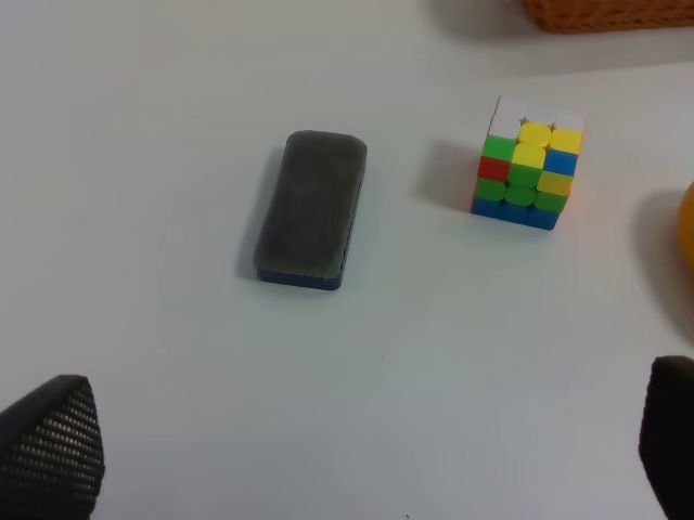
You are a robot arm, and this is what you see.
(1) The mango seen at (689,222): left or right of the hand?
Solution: right
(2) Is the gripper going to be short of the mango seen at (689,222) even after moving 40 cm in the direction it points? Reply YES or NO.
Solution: NO
